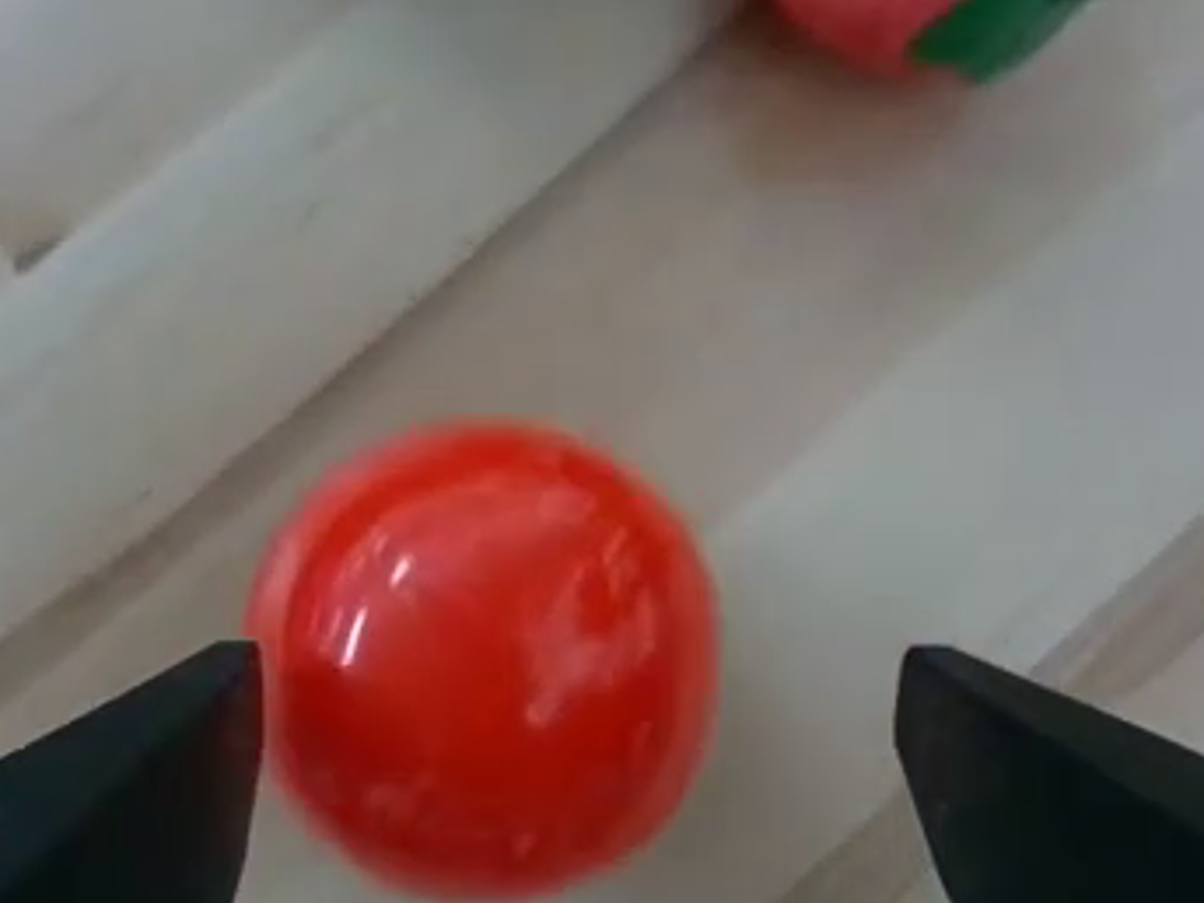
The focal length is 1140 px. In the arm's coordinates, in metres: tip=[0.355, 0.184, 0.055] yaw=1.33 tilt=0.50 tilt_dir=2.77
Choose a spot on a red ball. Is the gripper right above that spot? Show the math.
Red ball: pixel (481, 659)
Spot straight below the gripper: (586, 691)
Offset right in the picture ≈ -0.010 m
Offset up in the picture ≈ 0.004 m
Picture right, in the arm's axes = (cos(yaw), sin(yaw)) = (cos(1.33), sin(1.33)) = (0.238, 0.971)
Picture up, in the arm's axes = (-sin(yaw), cos(yaw)) = (-0.971, 0.238)
Move = offset right * picture right + offset up * picture up = -0.010 * (0.238, 0.971) + 0.004 * (-0.971, 0.238) = (-0.006, -0.009) m
Goal = tip + move = (0.355, 0.184) + (-0.006, -0.009) = (0.349, 0.175) m
Distance to move = sqrt((-0.006)^2 + (-0.009)^2) = 0.011 m
Lined up (within 0.02 m)? 0.011 < 0.02, so yes
